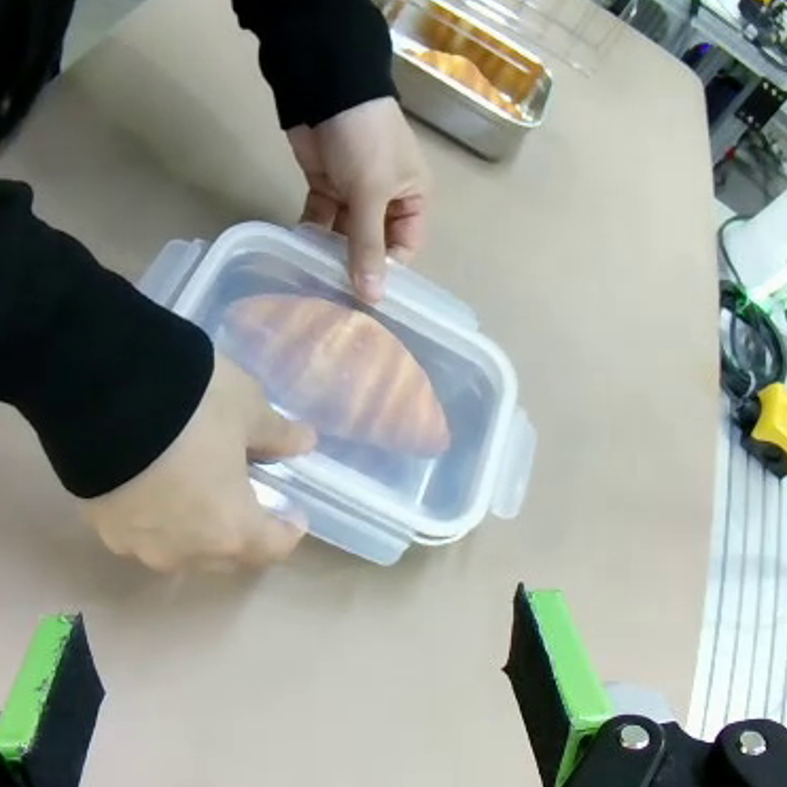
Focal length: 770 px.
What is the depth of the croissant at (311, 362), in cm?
43.6
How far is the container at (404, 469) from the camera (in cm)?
42.6
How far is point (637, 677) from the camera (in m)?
0.44
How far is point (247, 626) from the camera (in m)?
0.39
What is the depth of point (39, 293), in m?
0.27
